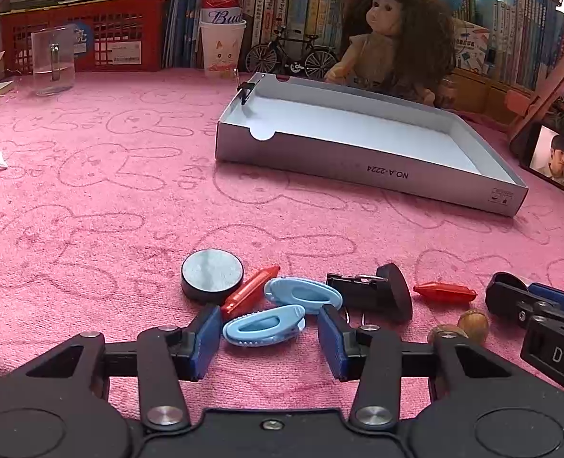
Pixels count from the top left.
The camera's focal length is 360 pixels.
The surface at (481, 247) is it farther from camera than the light blue clip located at (263, 331)? Answer in JSON.
Answer: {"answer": true}
Which is at less depth: the steel-topped black disc located at (211, 276) or the surface at (560, 250)? Answer in JSON.
Answer: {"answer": "steel-topped black disc located at (211, 276)"}
Which is nearest the camera out of the black binder clip located at (374, 290) and the surface at (205, 27)? Answer in JSON.
Answer: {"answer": "black binder clip located at (374, 290)"}
How far is the light blue clip located at (263, 331) from the steel-topped black disc located at (211, 276), in cm? Answer in JSON.
Answer: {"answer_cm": 4.2}
